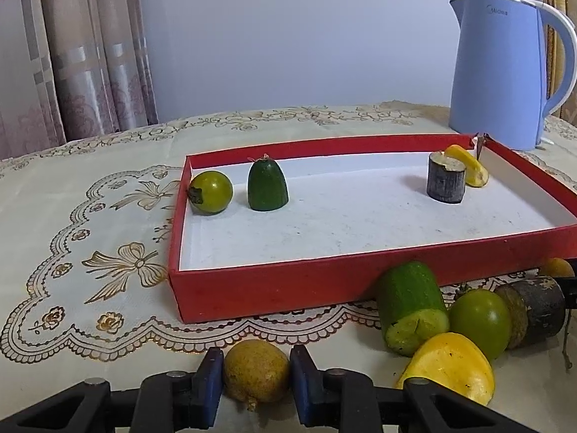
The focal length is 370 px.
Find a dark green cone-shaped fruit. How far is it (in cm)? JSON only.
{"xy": [266, 188], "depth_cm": 28.5}
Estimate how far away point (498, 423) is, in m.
0.068
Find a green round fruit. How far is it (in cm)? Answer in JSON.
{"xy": [480, 314], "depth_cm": 15.0}
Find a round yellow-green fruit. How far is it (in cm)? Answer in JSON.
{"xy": [255, 372], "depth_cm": 13.5}
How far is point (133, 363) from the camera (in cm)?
18.0
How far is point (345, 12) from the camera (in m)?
0.962
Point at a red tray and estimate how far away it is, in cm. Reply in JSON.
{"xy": [239, 269], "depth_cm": 18.0}
